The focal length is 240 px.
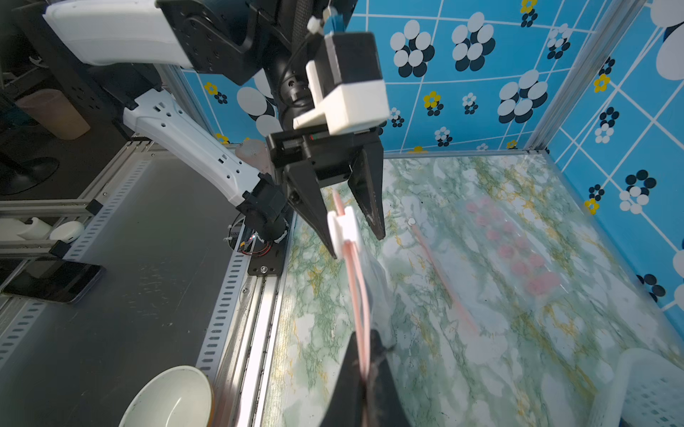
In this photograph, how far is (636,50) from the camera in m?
0.488

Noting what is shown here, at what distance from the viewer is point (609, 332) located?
1.424 ft

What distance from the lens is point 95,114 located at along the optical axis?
326 mm

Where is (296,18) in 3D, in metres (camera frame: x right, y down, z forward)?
(-0.047, -0.141, 0.189)

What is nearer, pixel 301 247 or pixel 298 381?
pixel 298 381

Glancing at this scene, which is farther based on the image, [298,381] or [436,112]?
[436,112]

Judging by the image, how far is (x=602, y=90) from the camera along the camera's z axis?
55.9cm

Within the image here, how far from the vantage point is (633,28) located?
1.616ft

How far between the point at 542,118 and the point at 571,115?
63 millimetres

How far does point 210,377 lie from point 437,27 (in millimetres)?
766

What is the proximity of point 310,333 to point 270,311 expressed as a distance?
0.090 m

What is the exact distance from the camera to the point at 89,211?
0.593 metres

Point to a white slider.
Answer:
(342, 229)

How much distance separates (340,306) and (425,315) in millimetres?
162

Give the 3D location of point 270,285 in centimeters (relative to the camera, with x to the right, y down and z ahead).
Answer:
(-17.3, 14.5, 48.5)

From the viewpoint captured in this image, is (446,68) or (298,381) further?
(446,68)

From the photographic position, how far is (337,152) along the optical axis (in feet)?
0.670

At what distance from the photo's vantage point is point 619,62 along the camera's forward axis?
52.2 cm
